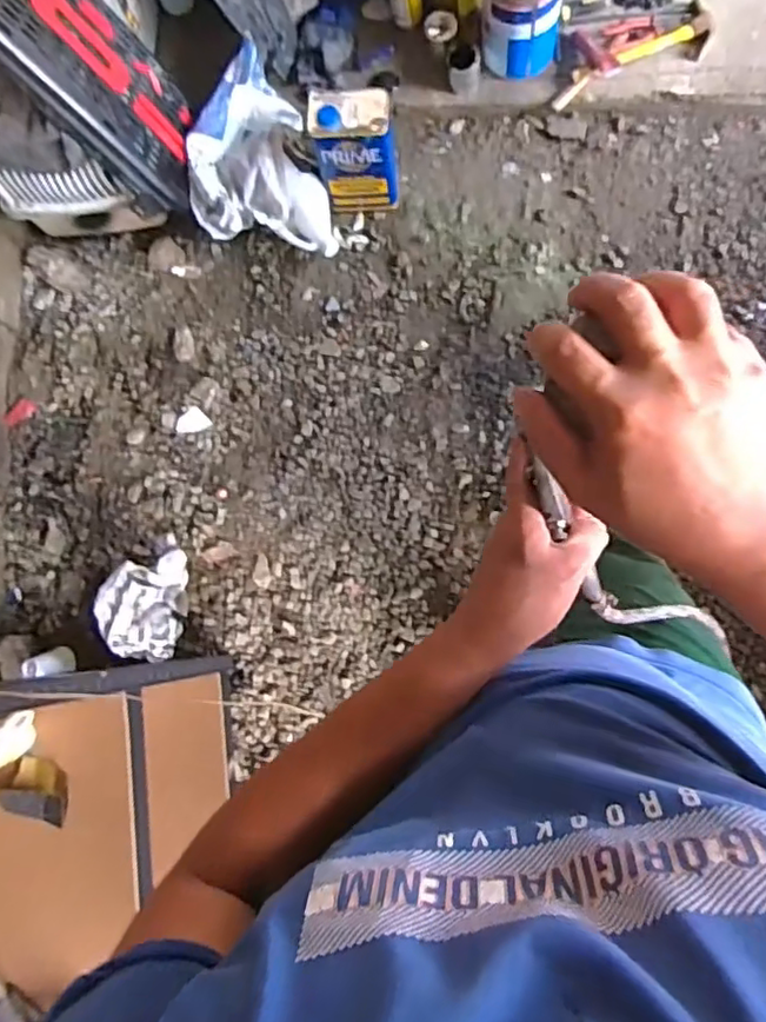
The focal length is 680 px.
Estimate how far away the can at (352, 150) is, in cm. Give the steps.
Edge pixels: (352, 89), (352, 213)
Real size ≈ 27.8 cm
Size in the image = 213 - 89 = 124 px
Distance from the camera = focal length * real size / size in the image = 680 * 27.8 / 124 = 152.5 cm
